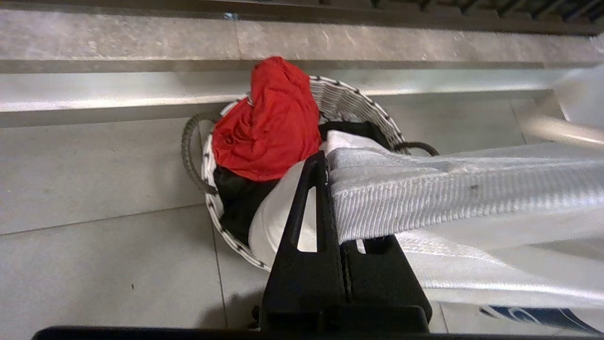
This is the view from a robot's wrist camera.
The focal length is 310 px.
How far off is the laundry basket at x=363, y=108 from whoever took this picture (millimeters)? Approximately 619mm.
Is the spot at x=191, y=307 farther from the camera than the spot at x=515, y=91? Nope.
How far from the spot at x=124, y=174 is the laundry basket at x=363, y=108 (millimeters)? Approximately 567mm.
The spot at x=94, y=122 — depth (millimeters)? Approximately 728mm.
Give me the range from the camera to the spot at x=423, y=29. (in millimeters) Approximately 773mm.
the camera and the spot at x=124, y=174 more than 390mm apart? Yep.
How far is the spot at x=183, y=247 from where the picture was taken (millimeters)? Approximately 721mm.
Calculate the distance from the spot at x=183, y=247 to the spot at x=423, y=29. (in millimeters) Approximately 796mm.
